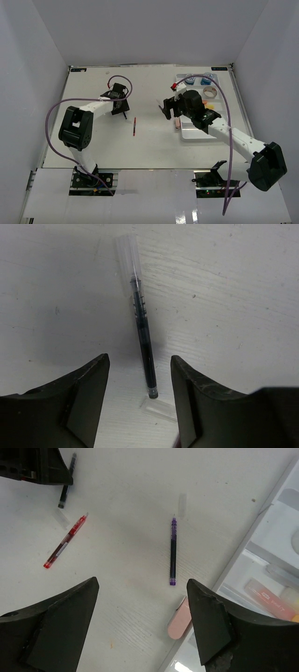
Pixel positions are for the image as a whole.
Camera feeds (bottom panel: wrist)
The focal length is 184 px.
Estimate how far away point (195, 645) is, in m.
0.287
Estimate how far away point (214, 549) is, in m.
0.308
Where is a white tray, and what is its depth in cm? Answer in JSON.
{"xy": [252, 545], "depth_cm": 28.3}
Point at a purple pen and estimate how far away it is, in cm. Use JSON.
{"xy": [173, 552], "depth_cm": 30.7}
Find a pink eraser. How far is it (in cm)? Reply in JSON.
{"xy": [180, 621], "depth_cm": 26.1}
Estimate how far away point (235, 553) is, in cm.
29.2
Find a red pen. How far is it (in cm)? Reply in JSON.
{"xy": [65, 541], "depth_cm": 32.8}
